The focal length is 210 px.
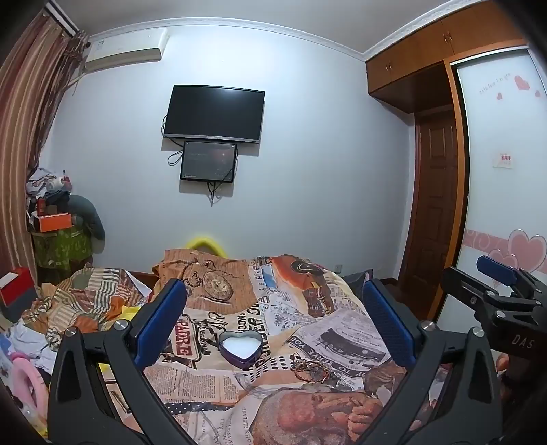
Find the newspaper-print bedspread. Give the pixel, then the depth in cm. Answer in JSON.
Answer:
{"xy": [342, 329], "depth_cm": 49.5}

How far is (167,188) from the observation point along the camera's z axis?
1.437 meters

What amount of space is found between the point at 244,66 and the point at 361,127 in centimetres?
121.3

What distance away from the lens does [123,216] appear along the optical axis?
1.363m

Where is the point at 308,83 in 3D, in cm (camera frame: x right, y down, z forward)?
(30.7, -121.8, 156.8)

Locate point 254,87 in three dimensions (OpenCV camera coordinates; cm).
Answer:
(-16.0, -109.2, 146.7)

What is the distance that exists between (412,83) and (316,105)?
940 mm

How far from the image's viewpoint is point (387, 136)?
1857 mm

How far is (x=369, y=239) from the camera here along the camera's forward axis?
197.6cm

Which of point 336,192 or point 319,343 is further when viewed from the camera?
point 336,192

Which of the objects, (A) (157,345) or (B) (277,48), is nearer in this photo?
(A) (157,345)

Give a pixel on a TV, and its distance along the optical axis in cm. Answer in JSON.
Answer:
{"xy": [214, 113], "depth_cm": 136.4}

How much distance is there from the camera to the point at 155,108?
1.295 meters

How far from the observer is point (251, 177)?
1588 mm

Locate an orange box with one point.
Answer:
(55, 223)

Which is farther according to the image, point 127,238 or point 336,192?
point 336,192

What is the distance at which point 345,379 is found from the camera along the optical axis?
28.4 centimetres

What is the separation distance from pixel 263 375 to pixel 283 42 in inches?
88.30

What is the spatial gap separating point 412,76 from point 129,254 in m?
2.767

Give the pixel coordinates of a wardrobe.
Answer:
(506,171)

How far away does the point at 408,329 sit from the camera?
0.208ft

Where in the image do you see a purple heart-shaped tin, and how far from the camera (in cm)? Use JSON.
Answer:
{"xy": [240, 348], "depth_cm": 40.0}
